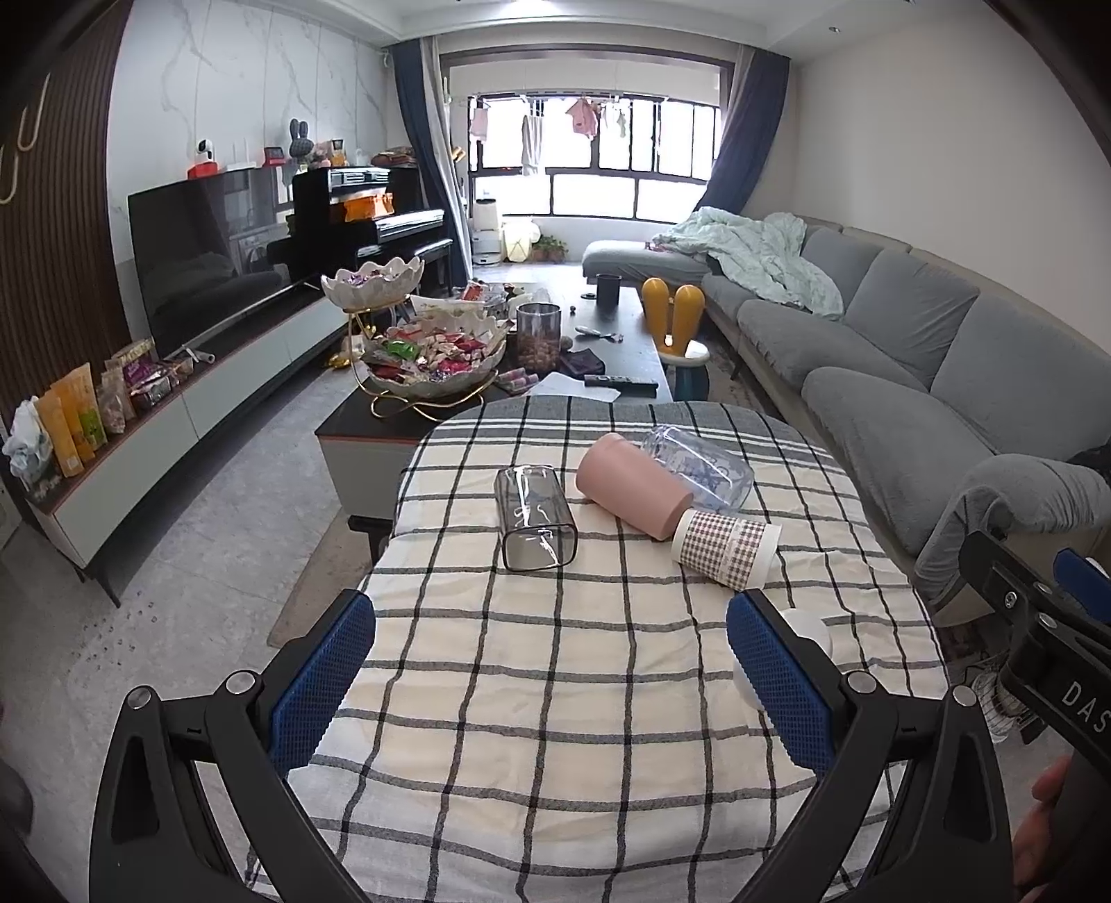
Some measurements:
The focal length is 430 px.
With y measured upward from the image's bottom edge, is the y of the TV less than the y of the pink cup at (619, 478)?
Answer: no
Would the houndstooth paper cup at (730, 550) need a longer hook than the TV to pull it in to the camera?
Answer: no
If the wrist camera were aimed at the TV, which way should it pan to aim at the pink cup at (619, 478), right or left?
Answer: right
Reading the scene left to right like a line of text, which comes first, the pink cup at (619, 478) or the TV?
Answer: the TV
